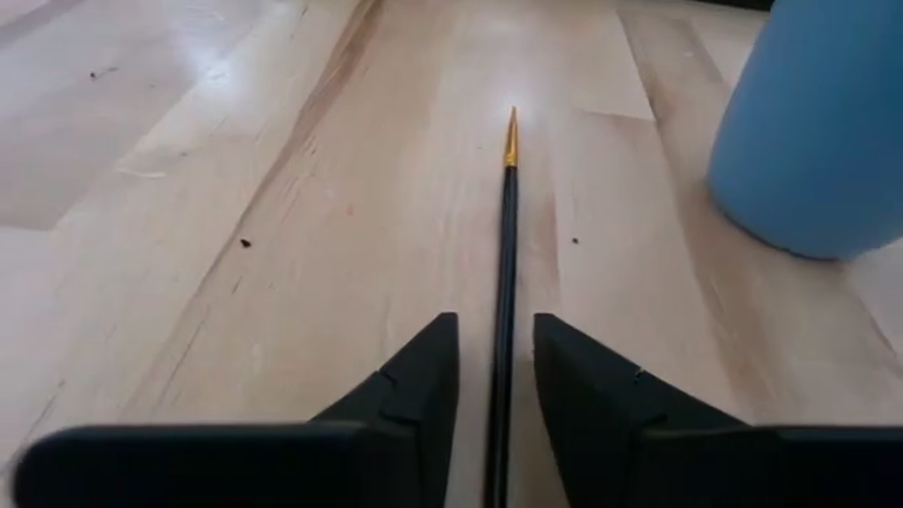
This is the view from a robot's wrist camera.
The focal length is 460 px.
Which should a helper touch first if told to work through the objects from right to left in this photo, the thin dark paintbrush @ (x=500, y=404) or the blue cup @ (x=807, y=155)?
the blue cup
Spin the picture half a turn in its own plane. Which side of the blue cup @ (x=807, y=155) is the thin dark paintbrush @ (x=500, y=404) on then, right or left?
right
